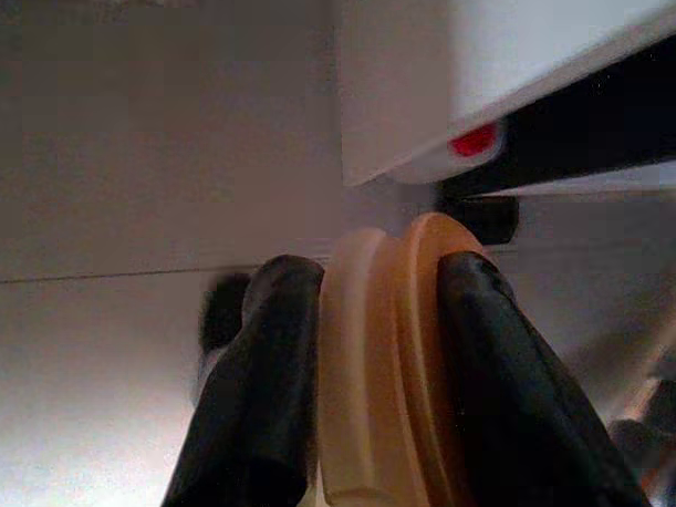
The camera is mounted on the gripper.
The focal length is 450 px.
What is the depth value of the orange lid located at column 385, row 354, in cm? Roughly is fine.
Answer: About 7 centimeters from the camera.
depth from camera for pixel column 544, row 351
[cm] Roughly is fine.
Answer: Around 7 centimeters.
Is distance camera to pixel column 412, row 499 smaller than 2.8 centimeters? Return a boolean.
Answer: false
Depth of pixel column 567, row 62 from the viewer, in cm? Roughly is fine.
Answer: Approximately 20 centimeters.
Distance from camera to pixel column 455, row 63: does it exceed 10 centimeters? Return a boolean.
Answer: true
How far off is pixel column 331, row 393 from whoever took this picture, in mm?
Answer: Roughly 71 millimeters from the viewpoint.
